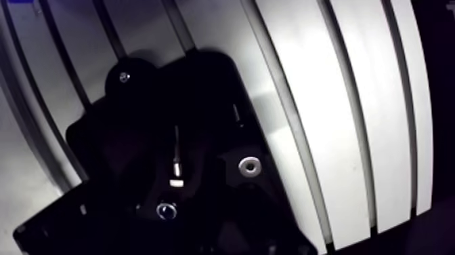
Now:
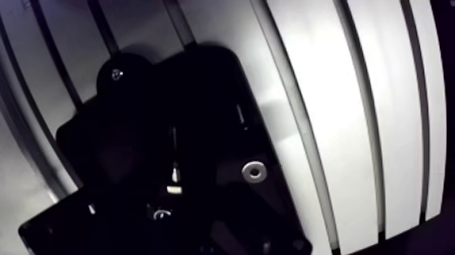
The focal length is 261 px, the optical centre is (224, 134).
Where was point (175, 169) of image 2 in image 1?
[176, 164]
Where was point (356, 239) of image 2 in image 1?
[349, 233]
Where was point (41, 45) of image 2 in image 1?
[52, 48]
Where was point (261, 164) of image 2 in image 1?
[256, 159]
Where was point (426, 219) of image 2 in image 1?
[418, 214]
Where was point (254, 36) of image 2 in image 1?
[247, 40]
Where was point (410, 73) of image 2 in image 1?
[395, 73]
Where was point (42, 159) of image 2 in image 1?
[49, 156]
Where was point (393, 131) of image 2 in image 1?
[379, 128]
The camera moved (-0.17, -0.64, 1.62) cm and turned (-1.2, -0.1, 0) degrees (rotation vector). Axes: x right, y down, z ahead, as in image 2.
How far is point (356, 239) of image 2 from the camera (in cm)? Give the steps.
In image 1: (349, 233)
Lens distortion: too large to triangulate
Depth ≈ 21.2 cm
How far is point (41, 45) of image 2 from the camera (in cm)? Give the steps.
In image 1: (52, 48)
Lens distortion: too large to triangulate
Depth ≈ 16.0 cm
